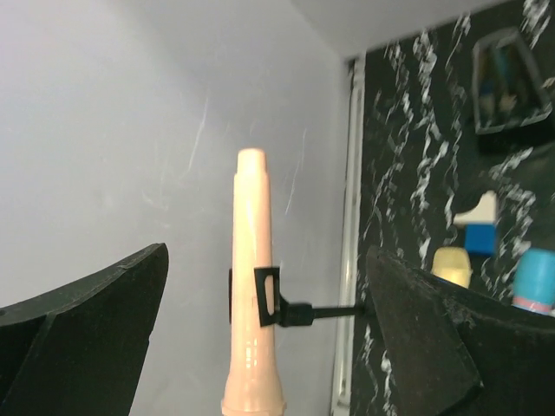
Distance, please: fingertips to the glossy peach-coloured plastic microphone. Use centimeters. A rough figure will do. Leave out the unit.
15
